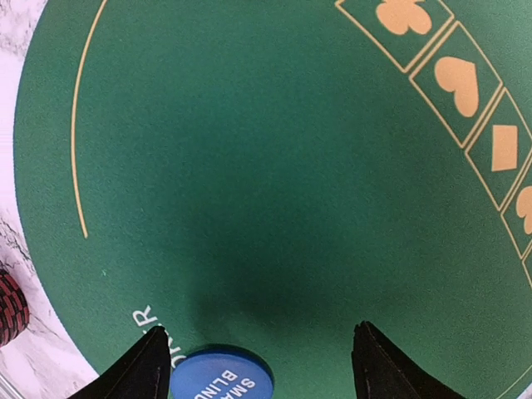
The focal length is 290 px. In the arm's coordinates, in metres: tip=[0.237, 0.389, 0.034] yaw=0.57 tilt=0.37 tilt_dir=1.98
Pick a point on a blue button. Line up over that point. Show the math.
Blue button: at (208, 374)
Going straight down, the gripper lands at: (259, 316)
Gap right in the picture ≈ -0.024 m
Gap up in the picture ≈ -0.030 m
Picture right, in the arm's axes = (cos(yaw), sin(yaw)) = (cos(0.57), sin(0.57)) = (0.842, 0.540)
Picture up, in the arm's axes = (-sin(yaw), cos(yaw)) = (-0.540, 0.842)
Move = gap right · picture right + gap up · picture up = -0.024 · (0.842, 0.540) + (-0.030) · (-0.540, 0.842) = (-0.004, -0.038) m
New position = tip + move = (0.237, 0.389) + (-0.004, -0.038) = (0.233, 0.351) m
Length of the move = √((-0.004)² + (-0.038)²) = 0.038 m
Lined up before the move (within 0.02 m)? 0.038 ≥ 0.02, so no
